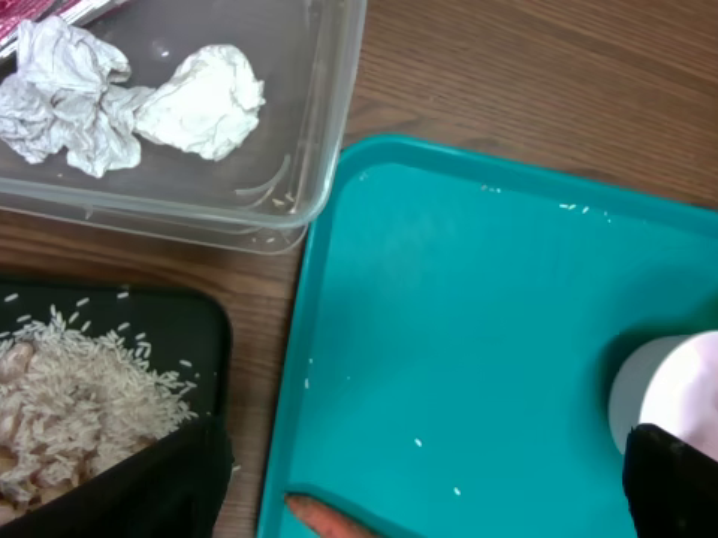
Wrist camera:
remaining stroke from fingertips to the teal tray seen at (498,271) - 0.225 m
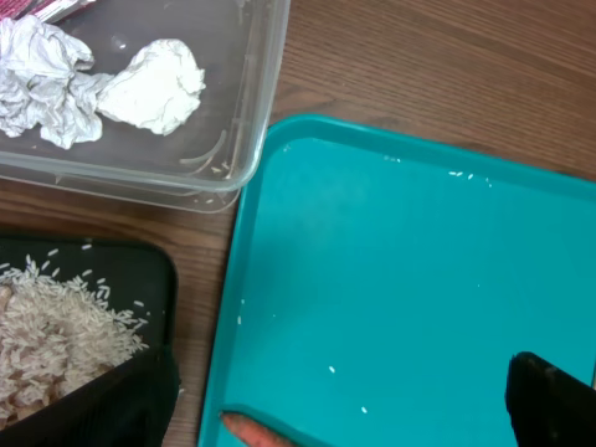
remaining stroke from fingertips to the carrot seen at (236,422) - 0.128 m
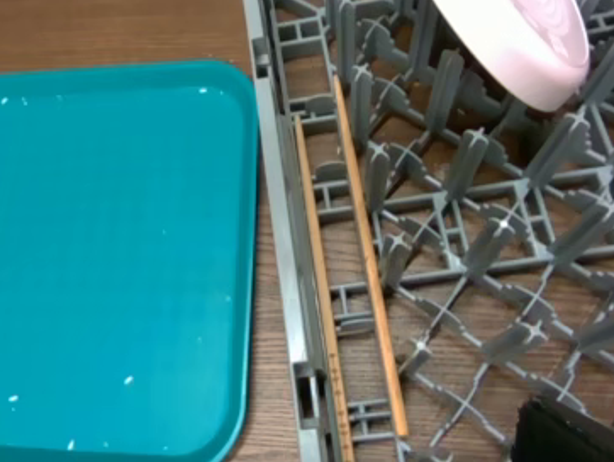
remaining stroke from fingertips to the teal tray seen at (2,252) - 0.295 m
